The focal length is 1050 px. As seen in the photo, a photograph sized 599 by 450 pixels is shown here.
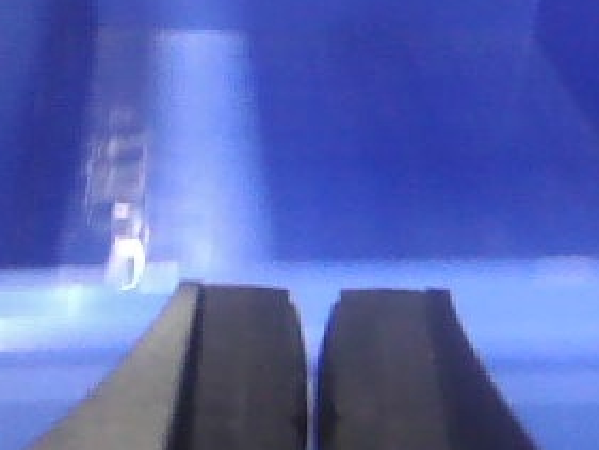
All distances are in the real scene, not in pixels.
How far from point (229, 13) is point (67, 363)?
467 millimetres

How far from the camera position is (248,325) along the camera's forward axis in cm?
10.8

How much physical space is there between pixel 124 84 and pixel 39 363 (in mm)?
403

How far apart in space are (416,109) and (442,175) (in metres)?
0.06

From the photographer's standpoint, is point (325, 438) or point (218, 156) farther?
point (218, 156)

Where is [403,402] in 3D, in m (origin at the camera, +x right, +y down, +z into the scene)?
(0.009, 0.015, 0.094)

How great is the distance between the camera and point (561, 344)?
225 millimetres

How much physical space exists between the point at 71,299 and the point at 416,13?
0.49 meters

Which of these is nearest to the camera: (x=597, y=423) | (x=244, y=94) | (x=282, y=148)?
(x=597, y=423)

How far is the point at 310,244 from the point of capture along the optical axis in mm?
497

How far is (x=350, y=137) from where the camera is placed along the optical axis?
22.53 inches

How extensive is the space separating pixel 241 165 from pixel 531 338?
33.5cm

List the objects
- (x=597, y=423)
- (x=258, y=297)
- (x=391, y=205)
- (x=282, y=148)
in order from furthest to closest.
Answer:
(x=282, y=148), (x=391, y=205), (x=597, y=423), (x=258, y=297)

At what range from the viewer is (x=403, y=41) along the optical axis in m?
0.66

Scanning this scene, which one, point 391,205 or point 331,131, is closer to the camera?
point 391,205

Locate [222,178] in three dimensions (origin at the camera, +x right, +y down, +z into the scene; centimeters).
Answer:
(-3.9, -2.4, 53.5)

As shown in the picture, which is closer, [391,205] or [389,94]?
[391,205]

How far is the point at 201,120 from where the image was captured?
0.58m

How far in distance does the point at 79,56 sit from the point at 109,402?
0.55 m

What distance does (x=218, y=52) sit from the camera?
0.64 m

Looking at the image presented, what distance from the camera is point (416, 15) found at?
0.66m

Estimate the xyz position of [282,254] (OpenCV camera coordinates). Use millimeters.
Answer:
(-8, 14, 490)

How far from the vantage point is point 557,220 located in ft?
1.72
